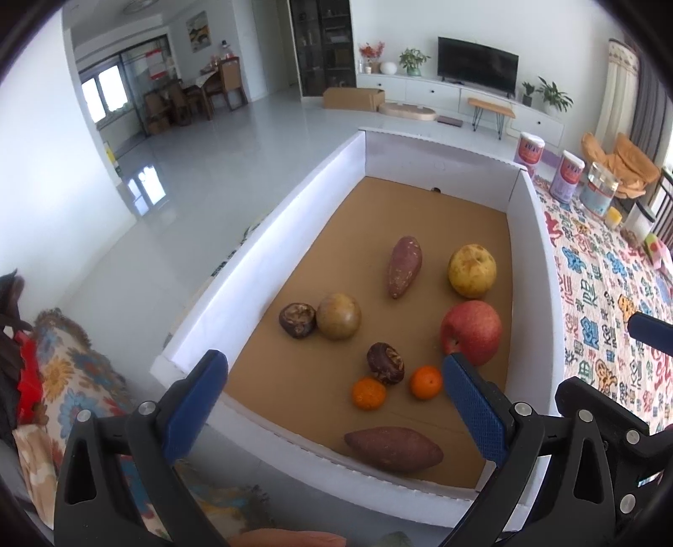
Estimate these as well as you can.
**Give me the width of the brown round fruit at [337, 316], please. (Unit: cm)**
4.6 centimetres

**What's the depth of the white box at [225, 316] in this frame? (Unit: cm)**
23.3 centimetres

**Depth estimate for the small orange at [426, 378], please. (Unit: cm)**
21.7 centimetres

